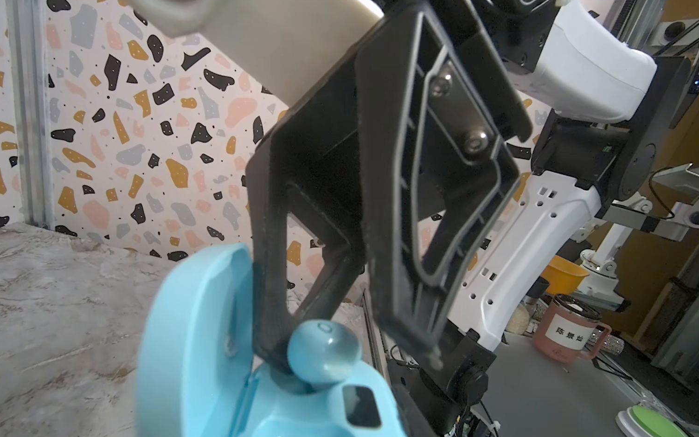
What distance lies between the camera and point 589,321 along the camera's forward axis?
0.655 m

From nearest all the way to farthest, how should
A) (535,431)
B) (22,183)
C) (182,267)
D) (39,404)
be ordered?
(182,267) → (39,404) → (535,431) → (22,183)

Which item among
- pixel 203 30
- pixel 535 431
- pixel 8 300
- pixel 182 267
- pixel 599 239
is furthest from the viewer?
pixel 599 239

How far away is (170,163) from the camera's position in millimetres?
623

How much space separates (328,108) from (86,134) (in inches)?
28.37

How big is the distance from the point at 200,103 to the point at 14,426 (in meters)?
0.524

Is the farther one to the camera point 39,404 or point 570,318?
point 570,318

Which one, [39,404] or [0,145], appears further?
[0,145]

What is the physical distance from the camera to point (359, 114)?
0.091 meters

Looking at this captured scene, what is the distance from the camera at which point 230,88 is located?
0.597 metres

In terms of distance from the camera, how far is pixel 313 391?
0.247 ft

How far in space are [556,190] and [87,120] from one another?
800mm

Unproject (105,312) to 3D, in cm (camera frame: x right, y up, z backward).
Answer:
(-36.2, -13.0, -42.2)

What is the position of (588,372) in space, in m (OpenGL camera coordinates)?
(0.491, -0.300, -0.683)

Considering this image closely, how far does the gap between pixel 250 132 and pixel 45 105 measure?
1.325 ft

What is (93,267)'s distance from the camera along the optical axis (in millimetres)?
503

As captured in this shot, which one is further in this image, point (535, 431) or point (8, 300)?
point (535, 431)

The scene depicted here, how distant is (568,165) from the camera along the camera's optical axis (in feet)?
1.224

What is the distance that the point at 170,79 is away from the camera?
58.1cm

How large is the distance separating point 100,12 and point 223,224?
0.425m

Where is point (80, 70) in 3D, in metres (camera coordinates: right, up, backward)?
(-0.516, 0.265, -0.558)

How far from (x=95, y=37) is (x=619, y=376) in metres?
1.231

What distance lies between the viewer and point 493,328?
361 millimetres
